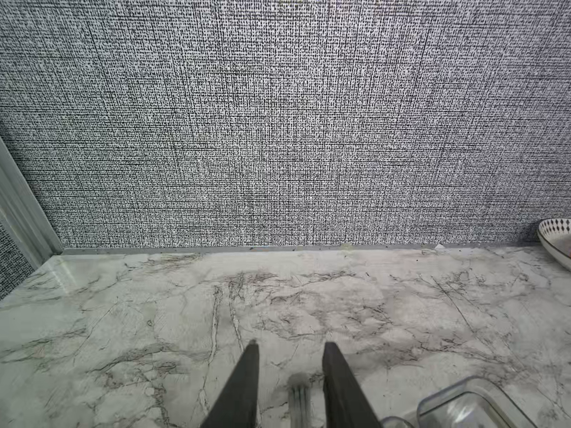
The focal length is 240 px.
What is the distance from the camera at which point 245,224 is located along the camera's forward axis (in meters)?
0.50

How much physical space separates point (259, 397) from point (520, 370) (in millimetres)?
317

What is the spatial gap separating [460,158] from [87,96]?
2.160 feet

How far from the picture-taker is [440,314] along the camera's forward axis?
35.0 cm

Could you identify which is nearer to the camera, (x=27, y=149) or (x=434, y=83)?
(x=434, y=83)

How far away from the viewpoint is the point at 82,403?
10.17 inches

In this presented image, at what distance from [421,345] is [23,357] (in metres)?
0.51

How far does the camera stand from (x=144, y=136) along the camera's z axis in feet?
1.39

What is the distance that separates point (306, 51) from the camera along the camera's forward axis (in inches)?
14.62

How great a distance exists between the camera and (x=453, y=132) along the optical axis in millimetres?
431

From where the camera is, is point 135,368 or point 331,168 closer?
point 135,368

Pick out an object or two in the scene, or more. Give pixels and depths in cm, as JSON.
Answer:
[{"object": "grey toothbrush", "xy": [299, 403], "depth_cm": 25.8}]

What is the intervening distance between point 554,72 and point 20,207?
0.93 meters

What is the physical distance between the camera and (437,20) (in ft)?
1.17

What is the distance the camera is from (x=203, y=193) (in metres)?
0.47

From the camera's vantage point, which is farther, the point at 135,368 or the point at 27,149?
the point at 27,149

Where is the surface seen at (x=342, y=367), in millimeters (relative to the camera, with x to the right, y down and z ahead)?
(18, 47, 77)

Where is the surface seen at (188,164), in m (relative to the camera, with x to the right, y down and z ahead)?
(-0.180, -0.085, 0.447)
